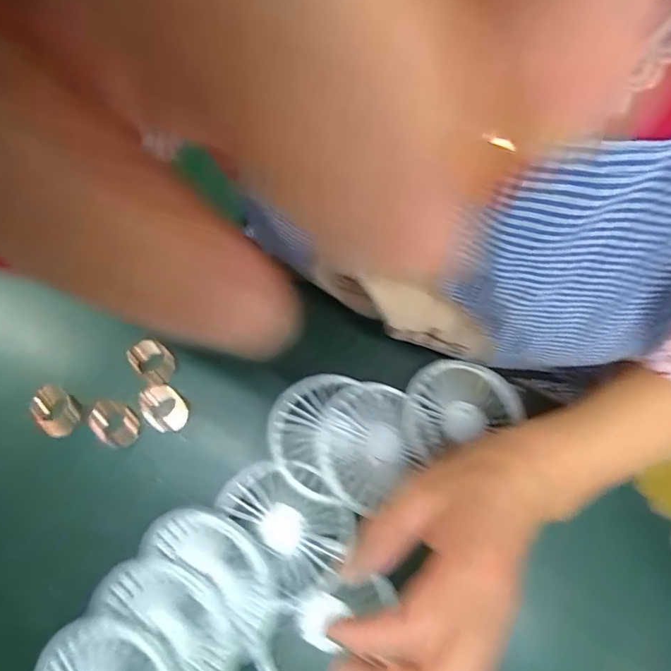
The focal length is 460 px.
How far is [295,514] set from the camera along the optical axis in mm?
296

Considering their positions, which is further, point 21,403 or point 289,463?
point 21,403

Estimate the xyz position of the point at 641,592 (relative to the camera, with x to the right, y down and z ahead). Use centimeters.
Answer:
(42.0, 35.5, 61.9)

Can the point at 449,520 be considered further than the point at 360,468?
No

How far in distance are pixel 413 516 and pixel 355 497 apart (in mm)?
62

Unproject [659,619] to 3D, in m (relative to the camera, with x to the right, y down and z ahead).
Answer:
(0.419, 0.368, 0.581)

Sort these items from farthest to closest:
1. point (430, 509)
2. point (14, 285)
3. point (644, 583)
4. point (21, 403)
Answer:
point (21, 403) > point (14, 285) > point (644, 583) > point (430, 509)

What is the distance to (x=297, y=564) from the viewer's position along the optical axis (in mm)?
284

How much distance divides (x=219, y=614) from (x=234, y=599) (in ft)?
0.039

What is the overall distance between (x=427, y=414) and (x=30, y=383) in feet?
2.680

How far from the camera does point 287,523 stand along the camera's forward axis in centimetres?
29.4

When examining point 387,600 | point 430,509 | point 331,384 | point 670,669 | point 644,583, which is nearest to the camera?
point 387,600

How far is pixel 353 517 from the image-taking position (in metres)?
0.298

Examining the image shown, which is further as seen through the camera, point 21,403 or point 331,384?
point 21,403

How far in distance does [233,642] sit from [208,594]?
0.097 ft

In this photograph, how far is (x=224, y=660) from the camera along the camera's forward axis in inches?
10.22

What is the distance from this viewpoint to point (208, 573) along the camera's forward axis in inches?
10.83

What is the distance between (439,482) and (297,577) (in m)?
0.113

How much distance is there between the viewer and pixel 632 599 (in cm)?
62.2

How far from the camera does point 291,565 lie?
283 mm

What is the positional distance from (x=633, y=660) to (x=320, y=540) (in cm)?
57.6

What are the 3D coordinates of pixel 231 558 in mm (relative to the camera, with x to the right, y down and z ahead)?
(-62, 136, 276)

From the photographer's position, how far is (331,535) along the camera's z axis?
0.292m
